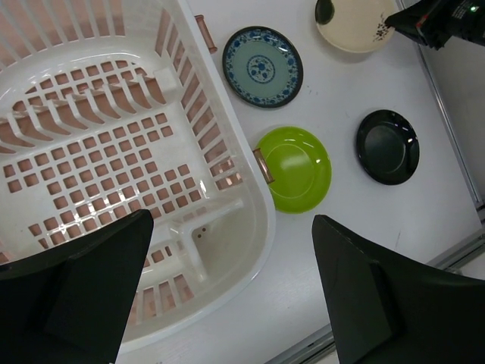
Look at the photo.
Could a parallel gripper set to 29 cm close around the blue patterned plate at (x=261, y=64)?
Yes
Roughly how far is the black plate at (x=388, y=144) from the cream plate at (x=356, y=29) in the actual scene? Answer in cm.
About 23.2 cm.
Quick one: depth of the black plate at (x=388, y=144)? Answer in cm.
It's 58.6 cm away.
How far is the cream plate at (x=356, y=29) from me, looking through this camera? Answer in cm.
57.4 cm, roughly.
